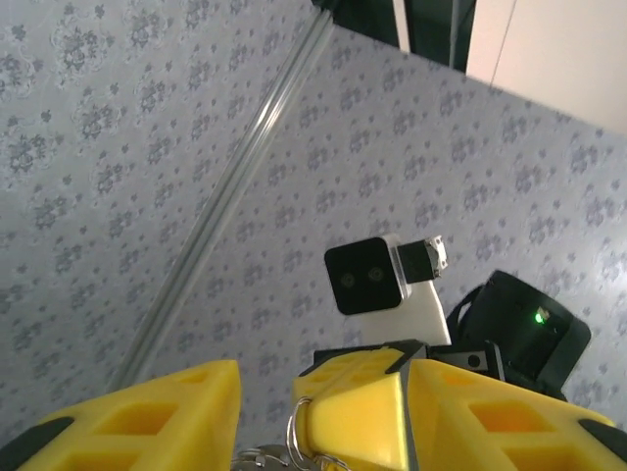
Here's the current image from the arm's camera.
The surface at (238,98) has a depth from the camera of 691 mm.
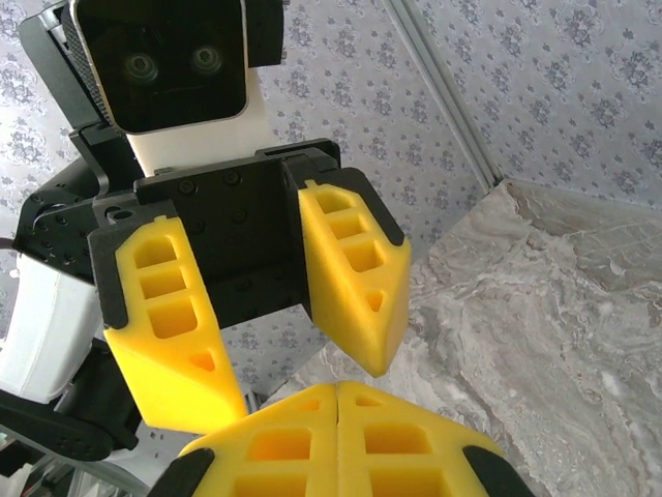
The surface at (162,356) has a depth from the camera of 94 mm.
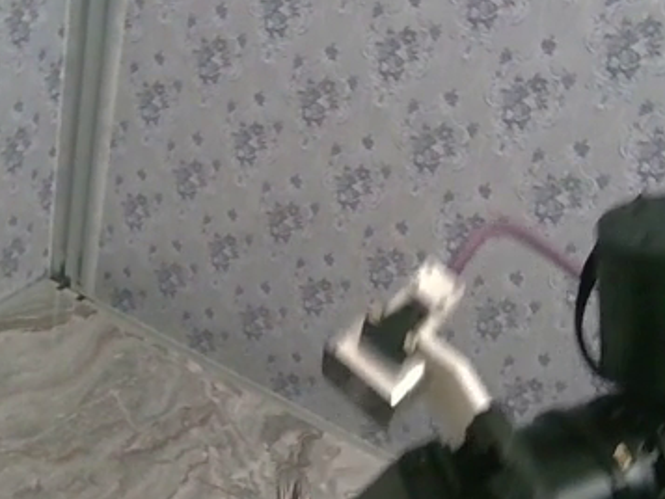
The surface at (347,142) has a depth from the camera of 707 mm.
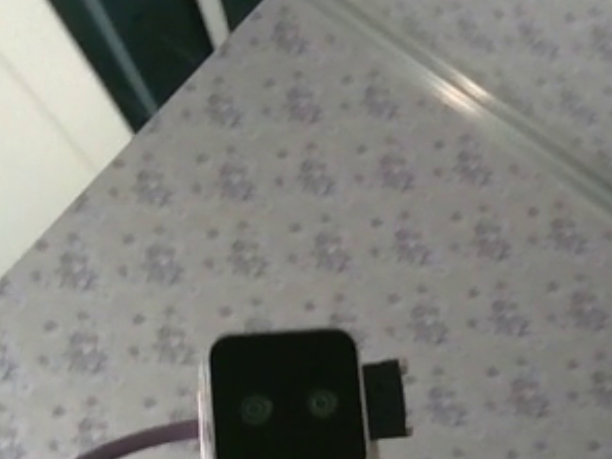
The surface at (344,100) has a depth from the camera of 935 mm.
